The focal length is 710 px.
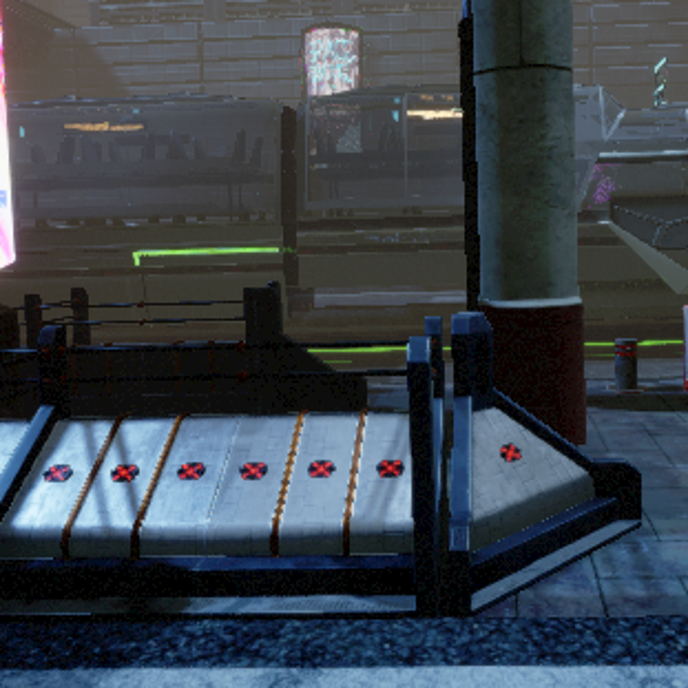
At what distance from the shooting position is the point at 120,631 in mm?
3646

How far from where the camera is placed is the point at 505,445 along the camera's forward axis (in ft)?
13.2

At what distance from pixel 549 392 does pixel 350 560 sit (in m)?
2.25

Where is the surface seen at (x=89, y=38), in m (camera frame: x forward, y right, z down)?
(34.02, -11.58, -14.41)

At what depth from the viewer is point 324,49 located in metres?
31.9

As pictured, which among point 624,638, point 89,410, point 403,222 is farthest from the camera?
point 403,222

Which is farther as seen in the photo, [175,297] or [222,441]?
[175,297]

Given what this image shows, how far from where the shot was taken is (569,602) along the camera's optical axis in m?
3.41

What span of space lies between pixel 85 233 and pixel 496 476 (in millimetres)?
14656

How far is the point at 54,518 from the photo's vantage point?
4.14 m

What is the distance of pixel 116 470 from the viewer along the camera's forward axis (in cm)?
428

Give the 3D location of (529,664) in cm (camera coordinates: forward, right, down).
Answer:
(299, 79, 131)

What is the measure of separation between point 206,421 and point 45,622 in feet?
3.99

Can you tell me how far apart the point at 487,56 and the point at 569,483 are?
3131 mm

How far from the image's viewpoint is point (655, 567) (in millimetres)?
3645

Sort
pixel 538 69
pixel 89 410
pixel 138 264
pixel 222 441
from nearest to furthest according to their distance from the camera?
pixel 222 441 < pixel 538 69 < pixel 89 410 < pixel 138 264

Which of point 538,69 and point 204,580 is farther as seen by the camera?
point 538,69

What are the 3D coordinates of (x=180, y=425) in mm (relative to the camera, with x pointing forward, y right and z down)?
(4440, -909, 447)

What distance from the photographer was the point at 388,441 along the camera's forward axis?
409 centimetres

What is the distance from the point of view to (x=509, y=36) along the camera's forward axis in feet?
16.1

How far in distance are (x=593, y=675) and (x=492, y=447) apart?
1.37m

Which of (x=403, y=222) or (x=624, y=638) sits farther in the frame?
(x=403, y=222)

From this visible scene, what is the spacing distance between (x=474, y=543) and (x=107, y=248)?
47.5 ft
